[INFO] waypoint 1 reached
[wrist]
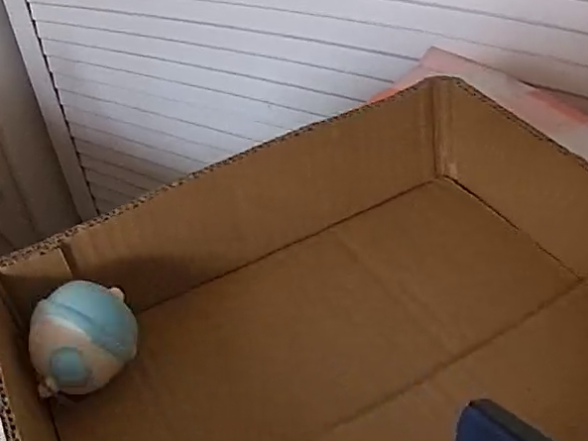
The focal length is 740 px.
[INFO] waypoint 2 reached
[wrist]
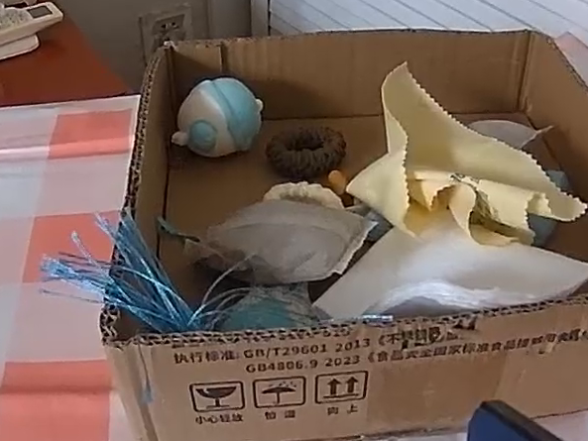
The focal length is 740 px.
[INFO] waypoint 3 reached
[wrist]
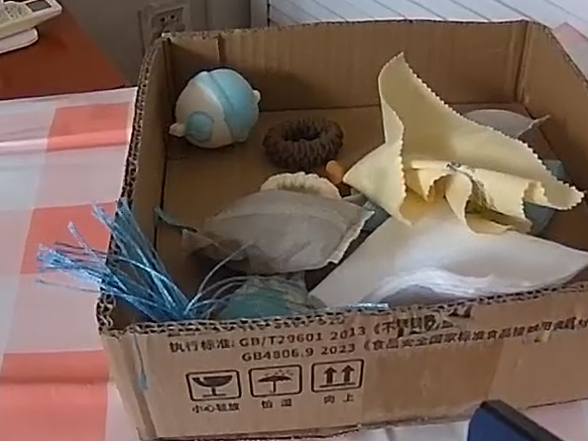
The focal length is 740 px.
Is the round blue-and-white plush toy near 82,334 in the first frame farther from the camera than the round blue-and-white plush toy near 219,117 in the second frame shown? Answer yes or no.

No

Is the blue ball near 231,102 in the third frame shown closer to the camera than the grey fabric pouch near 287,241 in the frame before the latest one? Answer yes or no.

No

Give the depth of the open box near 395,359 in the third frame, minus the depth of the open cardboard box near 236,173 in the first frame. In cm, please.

-6.9 cm

